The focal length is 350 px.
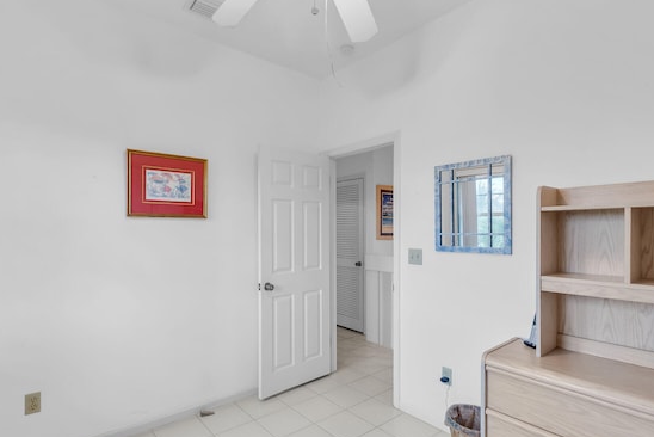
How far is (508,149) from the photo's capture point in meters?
2.10

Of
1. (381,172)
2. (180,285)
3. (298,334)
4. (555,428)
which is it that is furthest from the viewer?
(381,172)

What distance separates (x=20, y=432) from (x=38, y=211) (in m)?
1.25

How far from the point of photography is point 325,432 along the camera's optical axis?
229 cm

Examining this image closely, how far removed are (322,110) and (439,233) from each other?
169 cm

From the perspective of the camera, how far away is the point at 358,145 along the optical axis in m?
2.99

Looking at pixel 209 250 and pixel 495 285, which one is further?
pixel 209 250

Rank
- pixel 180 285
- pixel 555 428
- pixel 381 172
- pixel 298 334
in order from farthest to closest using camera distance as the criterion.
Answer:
pixel 381 172 > pixel 298 334 > pixel 180 285 > pixel 555 428

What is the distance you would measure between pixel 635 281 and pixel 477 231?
799mm

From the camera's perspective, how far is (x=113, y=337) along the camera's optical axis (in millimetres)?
2158

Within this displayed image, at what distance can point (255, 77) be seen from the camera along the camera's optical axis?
9.56 ft

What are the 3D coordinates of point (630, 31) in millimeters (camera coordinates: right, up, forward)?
(1405, 865, 1725)

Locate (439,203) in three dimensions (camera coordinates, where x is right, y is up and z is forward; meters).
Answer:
(0.76, 0.10, 2.39)

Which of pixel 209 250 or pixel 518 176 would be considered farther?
pixel 209 250

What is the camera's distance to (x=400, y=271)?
2621 mm

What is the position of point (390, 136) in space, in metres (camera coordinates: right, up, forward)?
(0.49, 0.63, 2.74)

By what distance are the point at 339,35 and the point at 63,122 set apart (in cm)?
195

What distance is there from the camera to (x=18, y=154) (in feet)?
6.14

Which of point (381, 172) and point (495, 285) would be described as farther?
point (381, 172)

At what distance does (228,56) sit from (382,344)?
3382 millimetres

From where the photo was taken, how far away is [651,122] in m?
1.67

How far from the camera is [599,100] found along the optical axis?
5.91 feet

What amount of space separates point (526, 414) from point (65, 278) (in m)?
2.54
